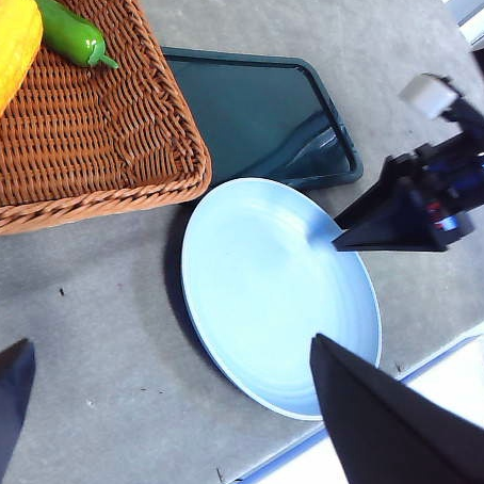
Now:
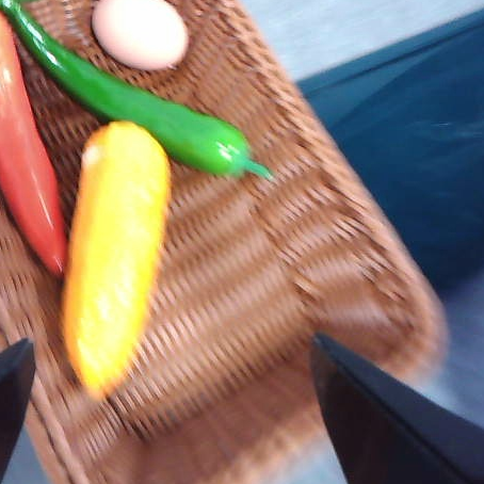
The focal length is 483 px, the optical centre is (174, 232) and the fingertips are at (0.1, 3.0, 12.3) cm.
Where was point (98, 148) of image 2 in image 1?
out of view
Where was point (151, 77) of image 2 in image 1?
out of view
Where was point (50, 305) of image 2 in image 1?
out of view
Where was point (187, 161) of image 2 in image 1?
[58, 43]
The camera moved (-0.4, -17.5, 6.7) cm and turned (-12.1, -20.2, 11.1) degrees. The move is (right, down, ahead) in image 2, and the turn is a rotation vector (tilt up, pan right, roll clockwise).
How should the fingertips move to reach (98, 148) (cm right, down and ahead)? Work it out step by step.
In image 1: out of view, so can't triangulate
Depth by eye ≈ 26.2 cm
Right of the camera = (x - centre x) * depth / focal length = (98 - 174) * 26.2 / 483 = -4.1 cm
Down from the camera = (y - centre y) * depth / focal length = (148 - 232) * 26.2 / 483 = -4.6 cm
Offset = (right, down, depth) - fingertips = (-4.1, -4.6, 26.2) - (0.1, 3.0, 12.3) = (-4.2, -7.6, 13.9) cm
If I closed now, would that point be between the fingertips? no
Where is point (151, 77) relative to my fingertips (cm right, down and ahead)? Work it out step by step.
In image 1: out of view, so can't triangulate
Depth by eye ≈ 31.8 cm
Right of the camera = (x - centre x) * depth / focal length = (151 - 174) * 31.8 / 483 = -1.5 cm
Down from the camera = (y - centre y) * depth / focal length = (77 - 232) * 31.8 / 483 = -10.2 cm
Offset = (right, down, depth) - fingertips = (-1.5, -10.2, 31.8) - (0.1, 3.0, 12.3) = (-1.6, -13.2, 19.5) cm
If I closed now, would that point be between the fingertips? no
